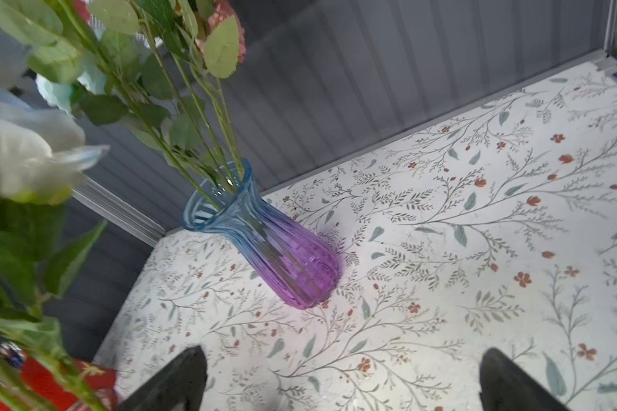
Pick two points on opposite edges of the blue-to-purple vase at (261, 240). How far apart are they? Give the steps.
True size ≈ 22.4 cm
Edge pixels: (203, 181), (321, 301)
Size in the image = √((321 - 203)² + (301 - 181)²) = 168 px
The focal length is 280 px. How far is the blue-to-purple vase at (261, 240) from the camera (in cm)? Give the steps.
Depth = focal length · true size / size in the image = 280 · 22.4 / 168 = 37.3 cm
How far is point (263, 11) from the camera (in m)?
0.467
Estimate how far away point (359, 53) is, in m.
0.507
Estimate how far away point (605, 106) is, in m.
0.391
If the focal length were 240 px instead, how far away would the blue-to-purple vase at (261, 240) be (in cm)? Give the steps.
Depth = focal length · true size / size in the image = 240 · 22.4 / 168 = 32.0 cm
